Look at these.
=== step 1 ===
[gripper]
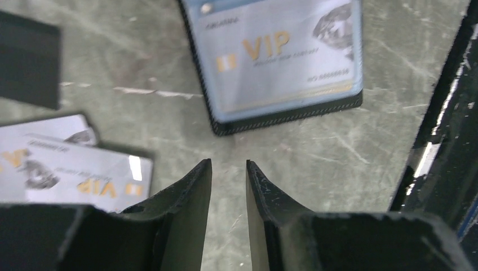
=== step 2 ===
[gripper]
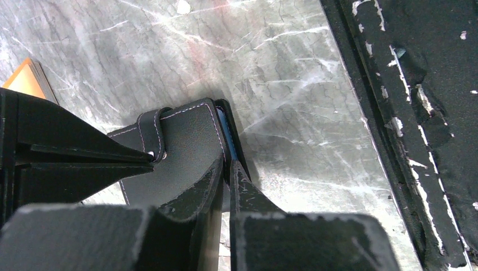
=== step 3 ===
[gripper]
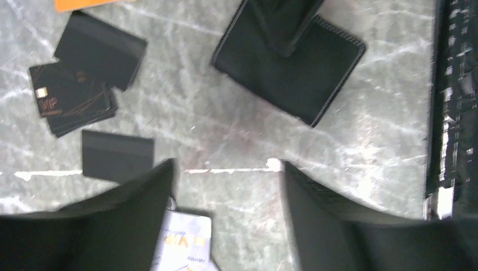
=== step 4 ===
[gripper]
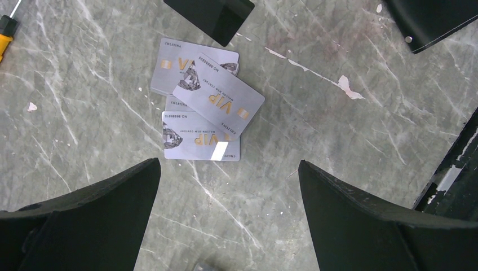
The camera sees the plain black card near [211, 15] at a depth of 25.6 centimeters.
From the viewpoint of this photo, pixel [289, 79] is 25.6 centimeters away.
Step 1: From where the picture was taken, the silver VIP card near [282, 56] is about 14.7 centimeters away.
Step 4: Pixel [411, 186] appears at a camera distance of 25.5 centimeters.
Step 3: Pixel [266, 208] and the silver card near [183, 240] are 9.2 centimeters apart.
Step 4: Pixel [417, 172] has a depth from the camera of 25.3 centimeters.
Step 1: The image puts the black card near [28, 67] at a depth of 15.2 centimeters.
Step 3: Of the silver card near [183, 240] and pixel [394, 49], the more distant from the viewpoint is the silver card near [183, 240].
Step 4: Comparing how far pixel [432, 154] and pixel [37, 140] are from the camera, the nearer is pixel [432, 154].
